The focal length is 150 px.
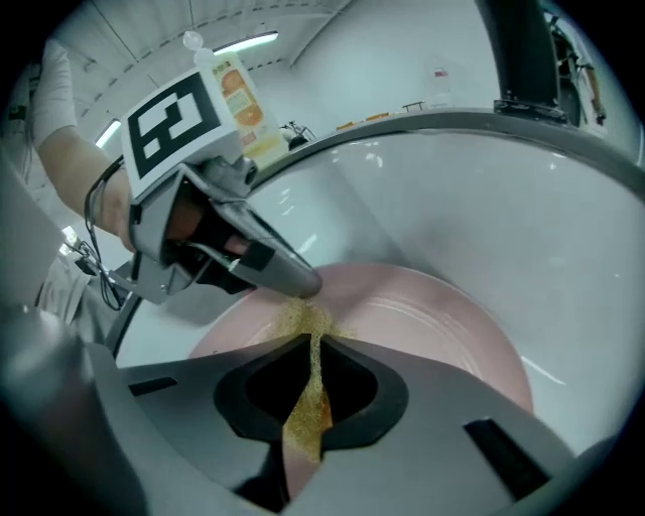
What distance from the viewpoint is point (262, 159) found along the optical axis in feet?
0.74

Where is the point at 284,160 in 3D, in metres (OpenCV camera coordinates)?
(-0.047, -0.126, 0.174)

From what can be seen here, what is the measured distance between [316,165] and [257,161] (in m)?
0.13

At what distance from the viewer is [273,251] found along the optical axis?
101mm

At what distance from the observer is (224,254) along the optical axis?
9.7 centimetres

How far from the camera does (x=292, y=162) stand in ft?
0.58

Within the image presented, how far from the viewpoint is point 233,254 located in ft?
0.32

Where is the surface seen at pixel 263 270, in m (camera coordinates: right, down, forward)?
(-0.041, 0.008, 0.103)

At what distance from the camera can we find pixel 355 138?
128mm

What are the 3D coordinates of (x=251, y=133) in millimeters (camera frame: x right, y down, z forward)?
(-113, -202, 193)

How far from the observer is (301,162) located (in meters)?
0.17

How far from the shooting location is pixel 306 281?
12.5 cm

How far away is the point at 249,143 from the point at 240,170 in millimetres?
164

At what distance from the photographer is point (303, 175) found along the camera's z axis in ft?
0.59
